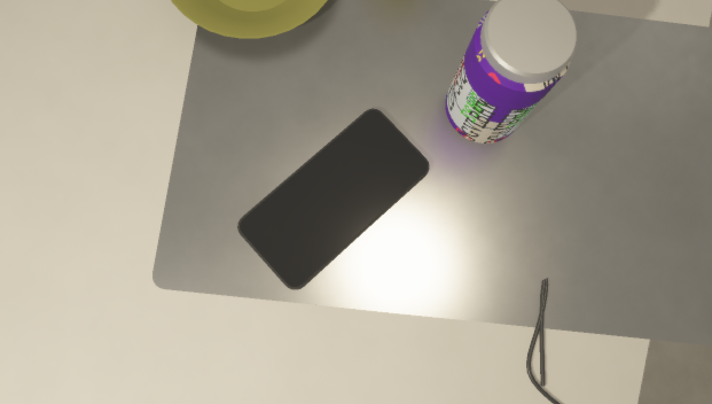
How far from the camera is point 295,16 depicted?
1.766 ft

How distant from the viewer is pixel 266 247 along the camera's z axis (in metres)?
0.509

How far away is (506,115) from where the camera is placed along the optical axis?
46.1 centimetres

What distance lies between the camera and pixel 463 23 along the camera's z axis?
0.560 meters

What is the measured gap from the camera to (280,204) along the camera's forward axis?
0.516 m

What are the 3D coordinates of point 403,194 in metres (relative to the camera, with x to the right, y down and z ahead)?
(0.039, -0.006, 0.521)

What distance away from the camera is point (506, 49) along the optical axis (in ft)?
1.304

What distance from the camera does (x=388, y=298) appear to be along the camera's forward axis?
1.679 ft

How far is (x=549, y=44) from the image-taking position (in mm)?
399

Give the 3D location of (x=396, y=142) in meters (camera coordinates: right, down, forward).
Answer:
(0.034, -0.050, 0.529)

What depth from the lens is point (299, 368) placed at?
0.500 metres

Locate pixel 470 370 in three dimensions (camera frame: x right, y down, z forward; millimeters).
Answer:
(91, 133, 503)

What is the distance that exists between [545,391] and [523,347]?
0.037m

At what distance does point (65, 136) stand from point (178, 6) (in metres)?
0.142

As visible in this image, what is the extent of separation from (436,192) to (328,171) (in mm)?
92

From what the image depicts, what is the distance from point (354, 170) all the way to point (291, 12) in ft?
0.492
